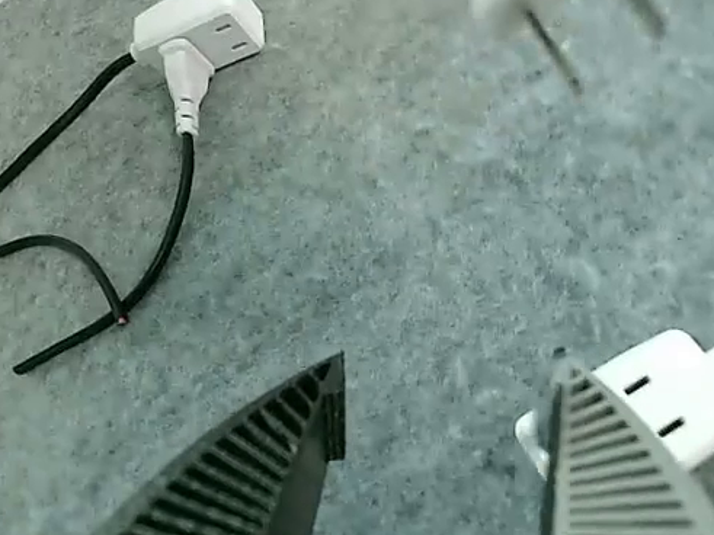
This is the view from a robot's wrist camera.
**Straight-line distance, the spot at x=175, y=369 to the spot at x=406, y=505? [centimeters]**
9.7

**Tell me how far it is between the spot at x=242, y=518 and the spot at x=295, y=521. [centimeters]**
1.5

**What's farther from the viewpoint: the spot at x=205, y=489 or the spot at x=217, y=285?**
spot at x=217, y=285

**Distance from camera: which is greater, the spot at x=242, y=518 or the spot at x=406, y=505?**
spot at x=406, y=505

